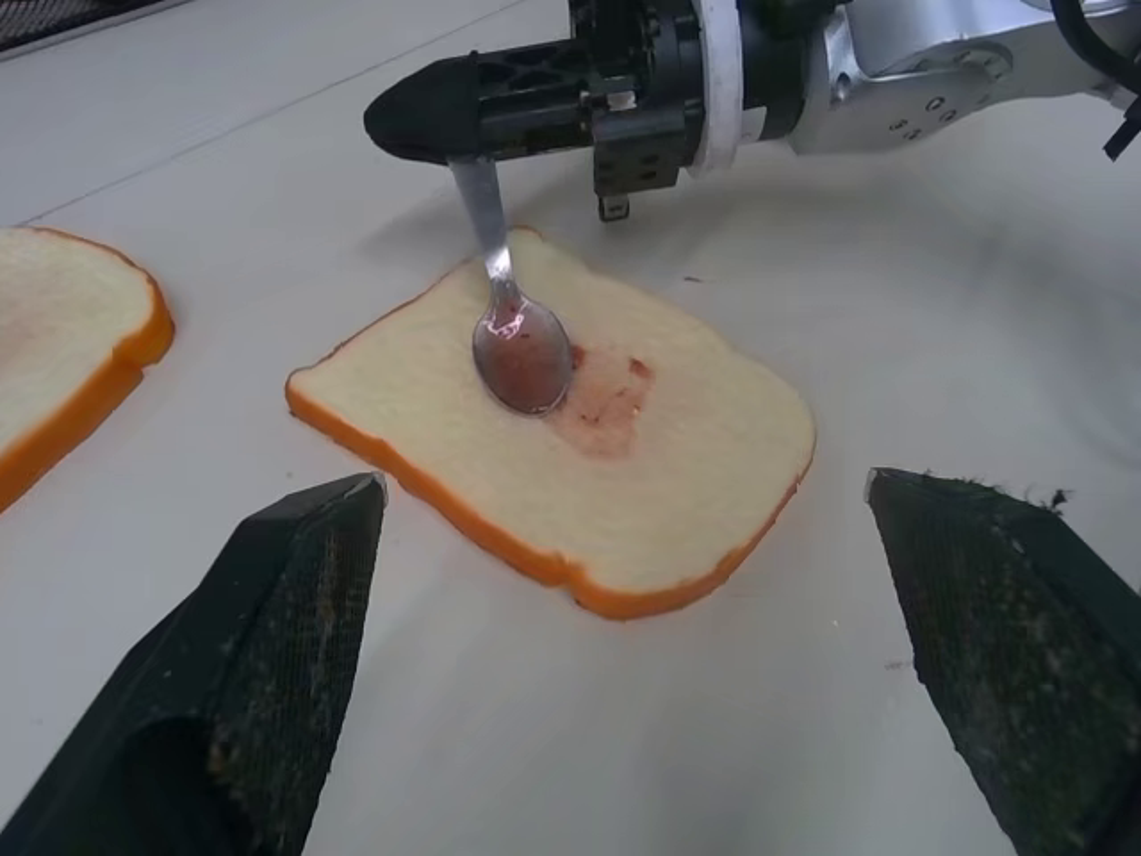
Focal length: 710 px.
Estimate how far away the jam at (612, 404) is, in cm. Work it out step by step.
Actual size: about 2.4 cm
Edges: (571, 389), (639, 415)
Size in pixels = sqrt((639 - 571)^2 + (415 - 389)^2) = 73 px
Depth = focal length * actual size / size in pixels = 710 * 2.4 / 73 = 23.3 cm
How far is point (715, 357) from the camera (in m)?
0.243
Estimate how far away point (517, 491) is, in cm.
20.6
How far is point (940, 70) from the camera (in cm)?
21.0
